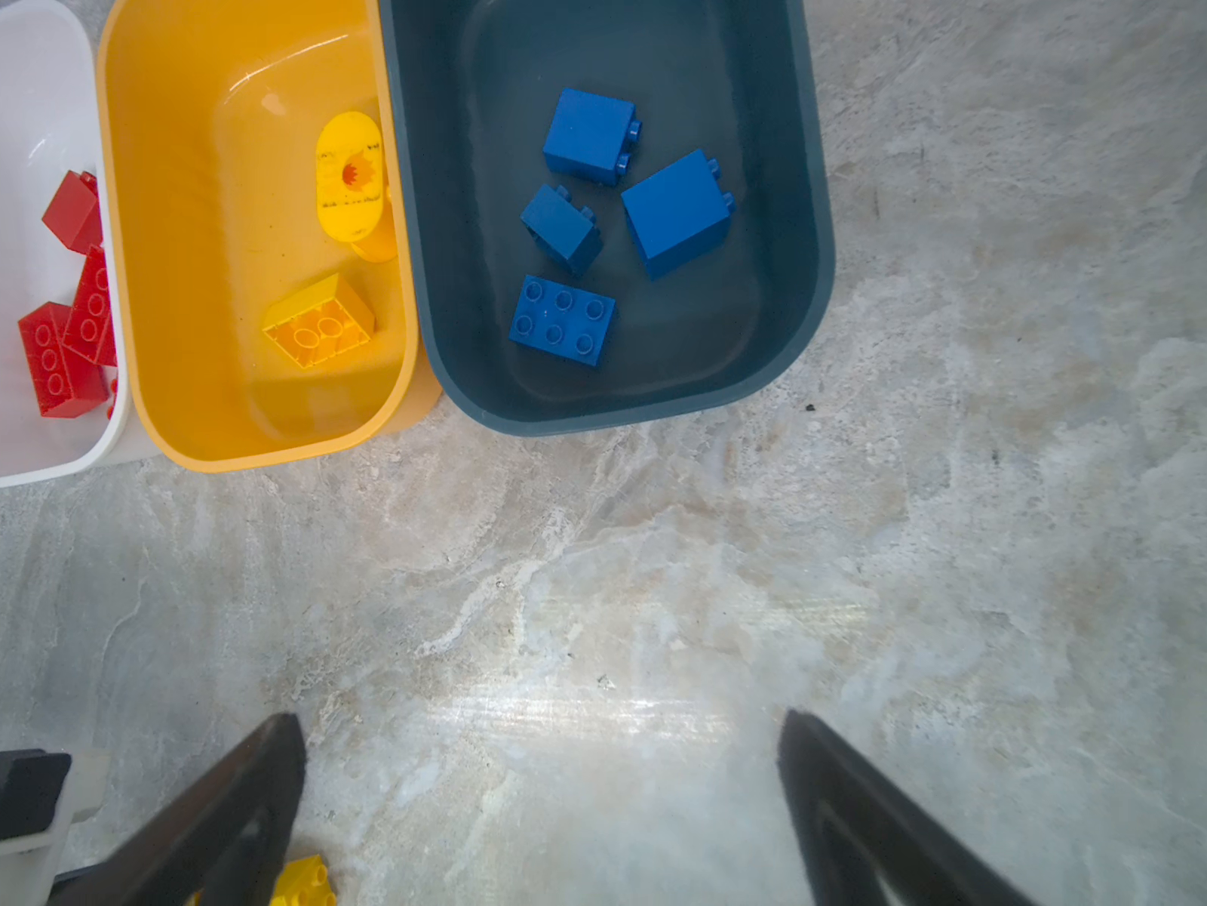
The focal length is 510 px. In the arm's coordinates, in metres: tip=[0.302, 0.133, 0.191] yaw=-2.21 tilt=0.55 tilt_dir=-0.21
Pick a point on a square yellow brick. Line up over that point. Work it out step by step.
Square yellow brick: at (320, 322)
Where the gripper would land: (622, 564)
Error right in the image ~ -0.155 m
Error up in the image ~ 0.121 m
Image right, in the arm's axes = (cos(yaw), sin(yaw)) = (cos(-2.21), sin(-2.21)) = (-0.597, -0.803)
Image up, in the arm's axes = (-sin(yaw), cos(yaw)) = (0.803, -0.597)
Move = error right * image right + error up * image up = -0.155 * (-0.597, -0.803) + 0.121 * (0.803, -0.597) = (0.190, 0.052) m
Goal = tip + move = (0.302, 0.133) + (0.190, 0.052) = (0.492, 0.185) m
Length of the move = sqrt(0.190**2 + 0.052**2) = 0.197 m
Lined up already (within 0.02 m)? 0.197 >= 0.02, so no
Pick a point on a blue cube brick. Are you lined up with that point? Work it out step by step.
Blue cube brick: at (678, 205)
Where the gripper would land: (622, 564)
Error right in the image ~ 0.030 m
Error up in the image ~ 0.157 m
Image right, in the arm's axes = (cos(yaw), sin(yaw)) = (cos(-2.21), sin(-2.21)) = (-0.597, -0.803)
Image up, in the arm's axes = (-sin(yaw), cos(yaw)) = (0.803, -0.597)
Move = error right * image right + error up * image up = 0.030 * (-0.597, -0.803) + 0.157 * (0.803, -0.597) = (0.108, -0.118) m
Goal = tip + move = (0.302, 0.133) + (0.108, -0.118) = (0.410, 0.015) m
Length of the move = sqrt(0.108**2 + (-0.118)**2) = 0.160 m
Lined up (within 0.02 m)? 0.160 >= 0.02, so no
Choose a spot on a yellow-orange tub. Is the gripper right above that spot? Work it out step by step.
Yellow-orange tub: at (225, 80)
Where the gripper would land: (622, 564)
Error right in the image ~ -0.234 m
Error up in the image ~ 0.270 m
Image right, in the arm's axes = (cos(yaw), sin(yaw)) = (cos(-2.21), sin(-2.21)) = (-0.597, -0.803)
Image up, in the arm's axes = (-sin(yaw), cos(yaw)) = (0.803, -0.597)
Move = error right * image right + error up * image up = -0.234 * (-0.597, -0.803) + 0.270 * (0.803, -0.597) = (0.357, 0.027) m
Goal = tip + move = (0.302, 0.133) + (0.357, 0.027) = (0.659, 0.160) m
Length of the move = sqrt(0.357**2 + 0.027**2) = 0.358 m
Lined up (within 0.02 m)? 0.358 >= 0.02, so no
